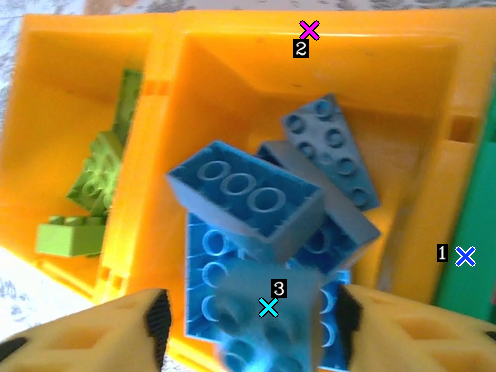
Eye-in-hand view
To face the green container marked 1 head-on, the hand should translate 2.2 inches right and 0.8 inches up.
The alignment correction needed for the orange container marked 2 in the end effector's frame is 0.8 inches right and 3.0 inches up.
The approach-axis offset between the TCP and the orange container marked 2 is 2.0 inches.
